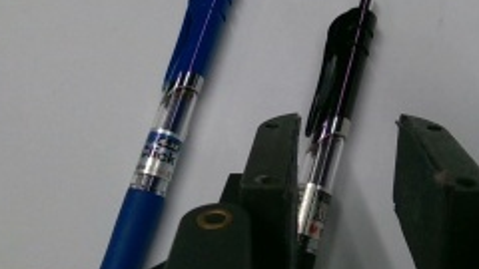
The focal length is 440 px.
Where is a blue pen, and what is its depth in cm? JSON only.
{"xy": [210, 0], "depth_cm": 16.3}
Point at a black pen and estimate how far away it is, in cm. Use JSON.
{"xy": [344, 52], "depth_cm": 15.1}
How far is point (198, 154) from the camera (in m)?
0.150
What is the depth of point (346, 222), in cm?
13.7
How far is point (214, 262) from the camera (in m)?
0.060
